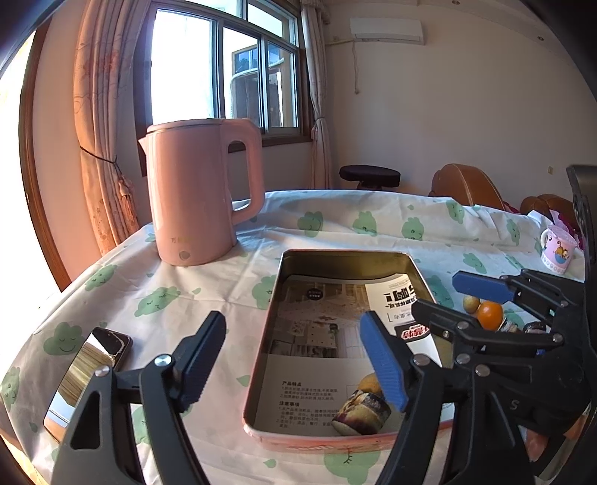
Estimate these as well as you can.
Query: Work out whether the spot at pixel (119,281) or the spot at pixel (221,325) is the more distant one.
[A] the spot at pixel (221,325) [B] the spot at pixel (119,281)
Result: [B] the spot at pixel (119,281)
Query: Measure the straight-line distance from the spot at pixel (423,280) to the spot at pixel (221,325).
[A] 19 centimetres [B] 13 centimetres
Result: [A] 19 centimetres
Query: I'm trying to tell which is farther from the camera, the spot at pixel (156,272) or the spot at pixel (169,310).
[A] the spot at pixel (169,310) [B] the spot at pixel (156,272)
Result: [B] the spot at pixel (156,272)
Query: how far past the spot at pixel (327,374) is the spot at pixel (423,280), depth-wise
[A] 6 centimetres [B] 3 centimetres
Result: [B] 3 centimetres
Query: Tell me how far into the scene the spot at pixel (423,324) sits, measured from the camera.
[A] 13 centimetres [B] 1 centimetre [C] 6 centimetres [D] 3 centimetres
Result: [A] 13 centimetres
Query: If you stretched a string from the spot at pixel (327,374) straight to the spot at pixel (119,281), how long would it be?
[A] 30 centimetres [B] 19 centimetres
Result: [A] 30 centimetres
